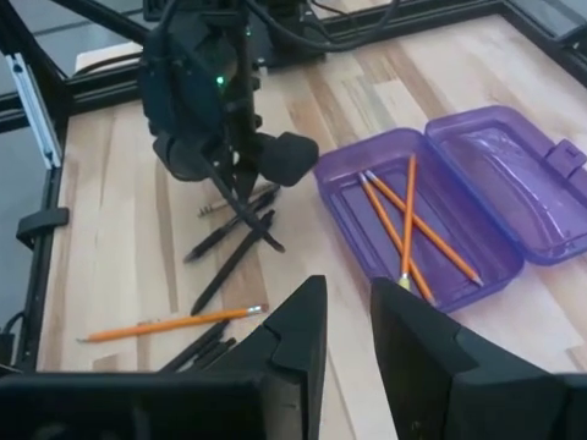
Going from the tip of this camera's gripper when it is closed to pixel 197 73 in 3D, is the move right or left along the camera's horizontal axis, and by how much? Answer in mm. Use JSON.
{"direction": "left", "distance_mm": 87}

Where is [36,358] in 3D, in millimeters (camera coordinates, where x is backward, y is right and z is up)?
(-395, -251, -136)

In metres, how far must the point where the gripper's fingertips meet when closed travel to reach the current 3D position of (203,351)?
0.304

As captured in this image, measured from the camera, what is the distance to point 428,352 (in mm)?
65

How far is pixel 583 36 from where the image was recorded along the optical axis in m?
0.551

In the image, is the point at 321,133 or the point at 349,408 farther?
the point at 321,133

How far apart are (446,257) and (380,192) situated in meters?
0.108

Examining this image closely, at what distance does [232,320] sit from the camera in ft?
1.292

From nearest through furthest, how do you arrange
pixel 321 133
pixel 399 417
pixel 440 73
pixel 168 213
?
pixel 399 417 < pixel 168 213 < pixel 321 133 < pixel 440 73

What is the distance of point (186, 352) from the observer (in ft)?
1.233

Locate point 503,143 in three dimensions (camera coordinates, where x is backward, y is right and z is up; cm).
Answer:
(-48.4, 26.2, 9.5)

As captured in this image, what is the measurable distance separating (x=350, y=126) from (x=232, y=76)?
23.3 centimetres

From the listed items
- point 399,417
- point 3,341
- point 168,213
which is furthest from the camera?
point 168,213

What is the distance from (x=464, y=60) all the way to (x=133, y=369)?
0.603 metres

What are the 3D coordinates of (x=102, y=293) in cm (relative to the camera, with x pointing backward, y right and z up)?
(-43.0, -20.4, -7.9)

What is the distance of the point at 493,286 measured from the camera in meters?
0.362

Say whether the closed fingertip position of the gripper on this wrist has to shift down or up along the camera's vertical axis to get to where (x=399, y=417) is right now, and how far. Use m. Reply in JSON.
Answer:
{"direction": "down", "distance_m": 0.022}

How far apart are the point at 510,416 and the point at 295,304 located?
48 millimetres

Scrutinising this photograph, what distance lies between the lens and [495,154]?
476mm

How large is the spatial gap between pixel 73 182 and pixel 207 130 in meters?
0.287

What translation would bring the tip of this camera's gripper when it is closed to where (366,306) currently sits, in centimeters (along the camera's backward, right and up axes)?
(-27.7, 5.6, -6.5)

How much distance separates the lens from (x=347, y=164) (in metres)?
0.474

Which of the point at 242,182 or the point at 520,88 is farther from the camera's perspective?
the point at 520,88

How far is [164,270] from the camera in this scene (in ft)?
1.435

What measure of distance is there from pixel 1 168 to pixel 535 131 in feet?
2.454

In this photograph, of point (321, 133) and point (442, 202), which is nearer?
point (442, 202)

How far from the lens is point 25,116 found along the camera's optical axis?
23.90 inches
